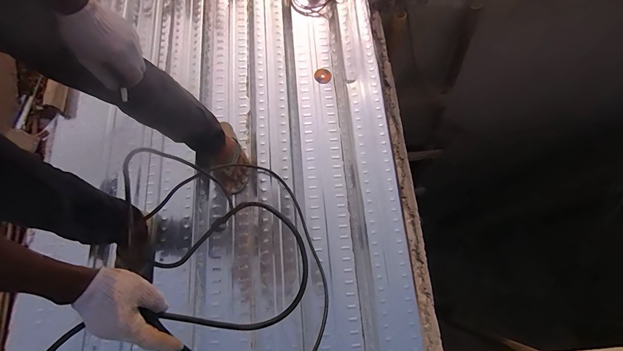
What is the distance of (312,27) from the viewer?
1246 millimetres

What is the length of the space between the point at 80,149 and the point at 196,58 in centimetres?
56.4

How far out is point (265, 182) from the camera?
1007 millimetres

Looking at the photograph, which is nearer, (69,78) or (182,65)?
(69,78)

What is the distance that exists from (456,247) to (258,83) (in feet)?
6.707

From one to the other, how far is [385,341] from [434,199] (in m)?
1.723

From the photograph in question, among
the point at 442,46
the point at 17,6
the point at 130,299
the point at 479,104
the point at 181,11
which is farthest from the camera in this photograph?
the point at 479,104

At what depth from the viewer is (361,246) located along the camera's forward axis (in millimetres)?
962

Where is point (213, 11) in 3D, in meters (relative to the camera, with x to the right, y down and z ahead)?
(-0.409, -0.685, 1.307)

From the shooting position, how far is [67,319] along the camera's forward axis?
1.026m

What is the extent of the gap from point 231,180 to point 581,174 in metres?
2.053

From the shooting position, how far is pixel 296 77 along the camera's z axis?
3.877 feet

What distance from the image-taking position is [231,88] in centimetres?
119.6

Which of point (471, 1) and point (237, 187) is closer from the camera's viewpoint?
point (237, 187)

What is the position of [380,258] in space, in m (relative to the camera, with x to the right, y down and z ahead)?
(0.204, 0.248, 0.929)

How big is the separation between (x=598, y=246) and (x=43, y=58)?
2648mm

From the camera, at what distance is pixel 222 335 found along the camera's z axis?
35.66 inches

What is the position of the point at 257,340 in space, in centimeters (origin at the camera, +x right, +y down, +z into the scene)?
(-15.1, 46.3, 87.6)

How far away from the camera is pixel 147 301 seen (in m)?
0.469

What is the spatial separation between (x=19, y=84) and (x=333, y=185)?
1112 millimetres

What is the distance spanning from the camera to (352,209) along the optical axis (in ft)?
3.307

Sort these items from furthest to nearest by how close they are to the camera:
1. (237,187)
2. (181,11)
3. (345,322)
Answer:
(181,11) → (237,187) → (345,322)

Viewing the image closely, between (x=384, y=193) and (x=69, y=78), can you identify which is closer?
(x=69, y=78)
